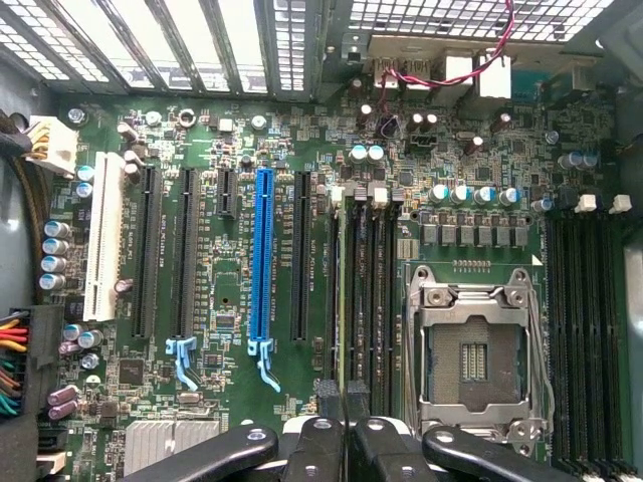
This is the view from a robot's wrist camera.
How far is the socket seen at 471,351 from me, looking through this camera? I need it in centimetres. No need to be exact.
Answer: 22 cm
I'm wondering how far pixel 31,370 is from the socket seen at 471,351. I need it in centimetres. No need to be exact.
Answer: 22 cm
Less than 10 cm from the camera: is that where pixel 554,419 is? Reply YES or NO.
Answer: NO
Does pixel 461,287 fall at a range of less than 50 cm from the camera? Reply YES or NO.
Answer: YES
How far into the scene is pixel 130,46, counting from the camera? I need it in centimetres. No need to be exact.
Answer: 18 cm
What is the distance between the camera and pixel 193,326? I need it in centimetres. No need to be exact.
Answer: 21 cm
